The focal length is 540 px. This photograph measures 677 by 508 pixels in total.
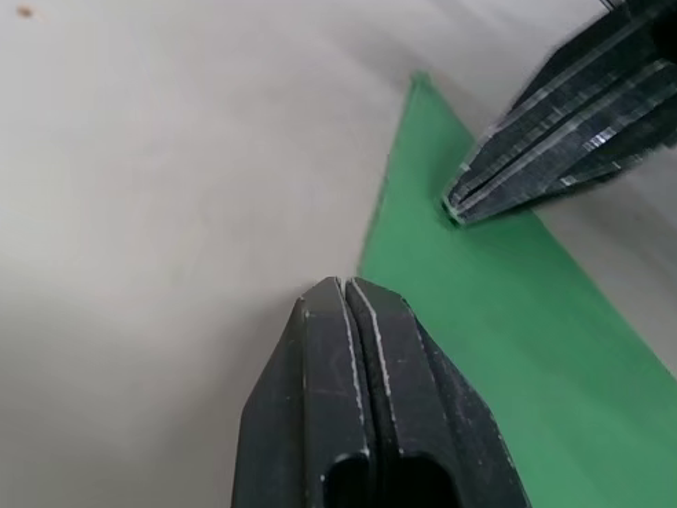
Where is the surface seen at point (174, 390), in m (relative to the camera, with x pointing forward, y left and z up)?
(0.087, 0.027, -0.022)

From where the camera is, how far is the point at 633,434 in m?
0.114

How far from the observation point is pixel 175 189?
0.360ft

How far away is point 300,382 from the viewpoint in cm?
6.6

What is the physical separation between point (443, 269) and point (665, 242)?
0.071 meters

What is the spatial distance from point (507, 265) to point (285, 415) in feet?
0.255

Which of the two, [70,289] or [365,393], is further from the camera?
[70,289]

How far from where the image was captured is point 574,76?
11.9 cm

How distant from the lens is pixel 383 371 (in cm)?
6.6

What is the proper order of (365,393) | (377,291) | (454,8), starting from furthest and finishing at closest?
(454,8) → (377,291) → (365,393)

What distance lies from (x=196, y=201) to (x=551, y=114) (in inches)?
3.04

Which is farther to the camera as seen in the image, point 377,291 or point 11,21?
point 11,21

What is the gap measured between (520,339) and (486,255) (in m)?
0.020

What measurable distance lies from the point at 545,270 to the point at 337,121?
0.060m

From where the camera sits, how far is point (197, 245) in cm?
10.4

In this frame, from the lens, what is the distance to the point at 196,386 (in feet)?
0.291

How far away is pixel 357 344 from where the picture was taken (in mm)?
72

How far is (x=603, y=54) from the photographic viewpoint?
117mm

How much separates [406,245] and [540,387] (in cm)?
3.9

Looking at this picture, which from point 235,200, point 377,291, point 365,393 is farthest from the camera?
point 235,200

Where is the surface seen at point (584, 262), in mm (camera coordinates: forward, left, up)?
(134, -59, -2)

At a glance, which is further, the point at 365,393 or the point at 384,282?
the point at 384,282

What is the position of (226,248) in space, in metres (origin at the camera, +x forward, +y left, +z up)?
(0.106, 0.022, 0.001)
